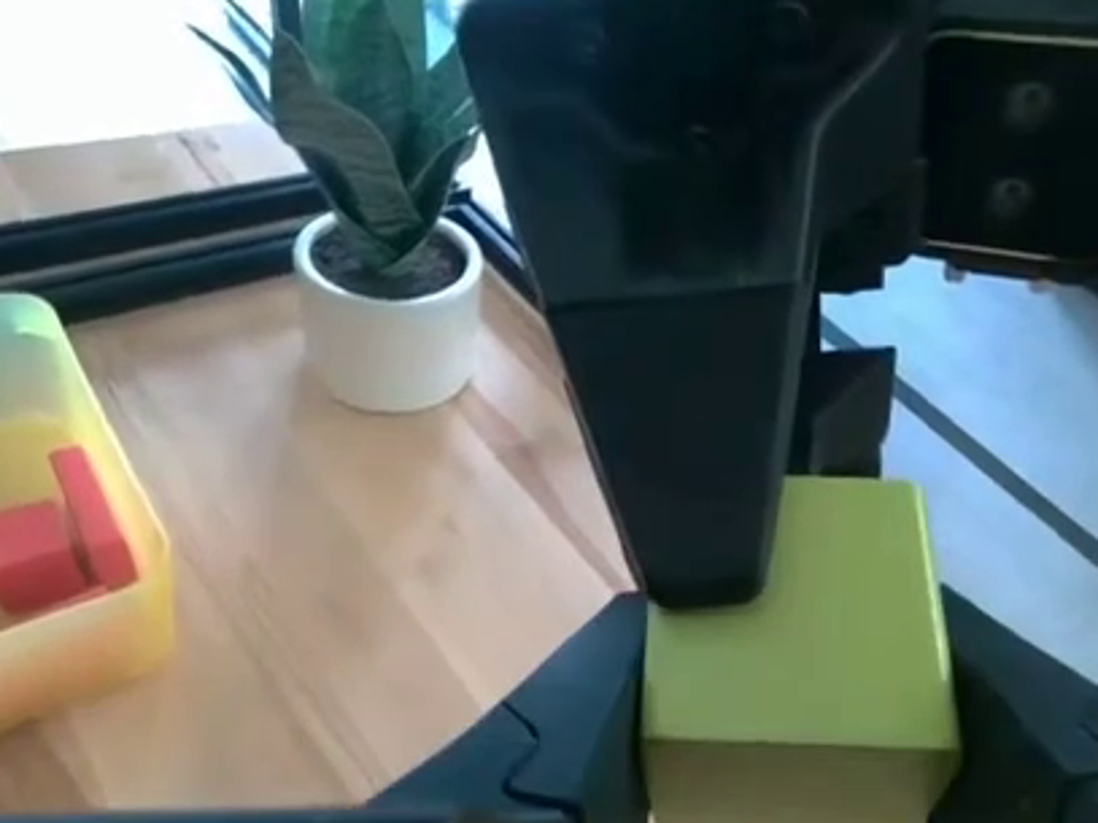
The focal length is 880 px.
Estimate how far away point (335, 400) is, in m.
0.489
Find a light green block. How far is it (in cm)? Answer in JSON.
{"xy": [797, 721], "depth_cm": 8.3}
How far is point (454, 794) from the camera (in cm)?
6.0
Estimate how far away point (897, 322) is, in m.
2.335
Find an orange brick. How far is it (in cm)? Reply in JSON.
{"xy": [25, 546], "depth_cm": 35.0}
